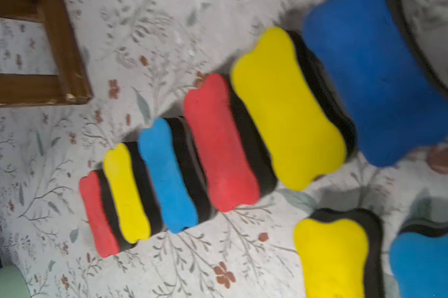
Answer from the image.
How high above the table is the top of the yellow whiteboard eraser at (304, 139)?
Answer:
2.0 centimetres
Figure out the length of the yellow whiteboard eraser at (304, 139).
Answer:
6.7 centimetres
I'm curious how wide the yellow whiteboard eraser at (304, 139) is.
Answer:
3.7 centimetres
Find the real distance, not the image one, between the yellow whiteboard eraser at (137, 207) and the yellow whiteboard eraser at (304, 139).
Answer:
15.3 centimetres
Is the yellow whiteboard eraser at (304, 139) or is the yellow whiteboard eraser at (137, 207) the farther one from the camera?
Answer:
the yellow whiteboard eraser at (137, 207)
